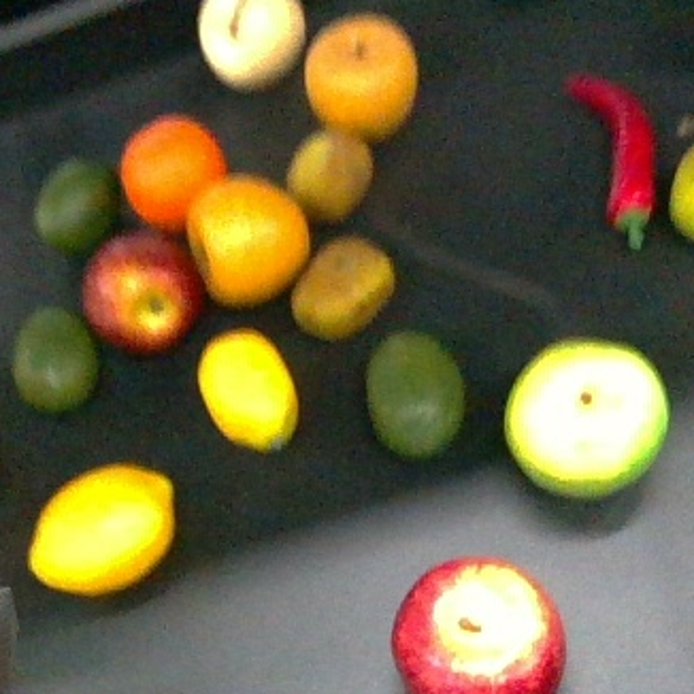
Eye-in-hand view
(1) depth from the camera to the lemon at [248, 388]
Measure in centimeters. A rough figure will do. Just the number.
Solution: 54
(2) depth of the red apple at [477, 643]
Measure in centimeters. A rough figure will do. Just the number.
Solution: 41
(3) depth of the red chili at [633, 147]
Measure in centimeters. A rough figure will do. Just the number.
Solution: 61
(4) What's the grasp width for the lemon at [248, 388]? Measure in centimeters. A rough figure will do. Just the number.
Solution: 6
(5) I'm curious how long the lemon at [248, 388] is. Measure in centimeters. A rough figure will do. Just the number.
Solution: 9
